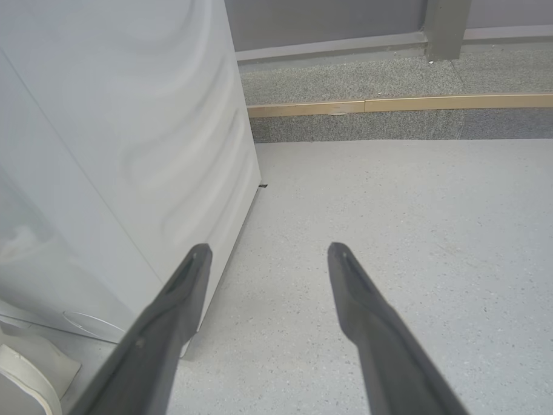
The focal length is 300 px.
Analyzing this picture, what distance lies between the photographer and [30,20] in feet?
0.655

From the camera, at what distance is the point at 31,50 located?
20.3cm

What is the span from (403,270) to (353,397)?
0.223m

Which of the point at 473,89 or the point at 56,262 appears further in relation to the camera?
the point at 473,89

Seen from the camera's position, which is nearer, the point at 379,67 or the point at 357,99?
the point at 357,99

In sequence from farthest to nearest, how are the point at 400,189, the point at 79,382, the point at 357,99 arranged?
the point at 357,99 → the point at 400,189 → the point at 79,382

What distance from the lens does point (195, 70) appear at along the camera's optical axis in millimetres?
408

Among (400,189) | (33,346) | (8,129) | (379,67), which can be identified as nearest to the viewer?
(8,129)

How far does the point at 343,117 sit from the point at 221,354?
623mm

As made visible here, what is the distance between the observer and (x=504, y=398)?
36.2 cm

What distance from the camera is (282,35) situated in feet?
3.291

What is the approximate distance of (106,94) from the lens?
0.881ft

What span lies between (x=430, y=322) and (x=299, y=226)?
0.286 m

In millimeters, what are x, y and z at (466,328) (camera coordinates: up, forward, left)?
(-176, 430, -275)

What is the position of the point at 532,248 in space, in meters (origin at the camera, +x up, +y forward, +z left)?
(-0.071, 0.504, -0.438)

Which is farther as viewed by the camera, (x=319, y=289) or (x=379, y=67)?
(x=379, y=67)

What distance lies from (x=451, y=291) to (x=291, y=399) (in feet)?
0.977

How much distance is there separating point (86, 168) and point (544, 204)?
751 millimetres

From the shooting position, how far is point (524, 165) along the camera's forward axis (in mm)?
651

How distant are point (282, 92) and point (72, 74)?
68.7cm

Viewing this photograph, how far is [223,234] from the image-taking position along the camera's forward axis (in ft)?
1.747

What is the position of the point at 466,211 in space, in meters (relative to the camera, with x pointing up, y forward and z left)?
(-0.008, 0.587, -0.372)

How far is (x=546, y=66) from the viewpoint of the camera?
731 millimetres
